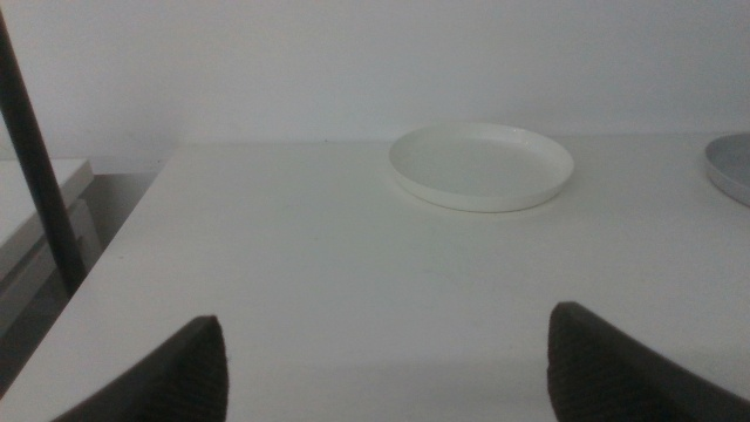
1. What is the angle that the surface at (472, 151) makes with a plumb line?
around 87 deg
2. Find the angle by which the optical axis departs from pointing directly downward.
around 61 deg
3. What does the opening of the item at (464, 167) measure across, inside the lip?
around 6.8 in
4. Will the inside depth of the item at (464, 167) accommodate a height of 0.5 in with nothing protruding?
yes
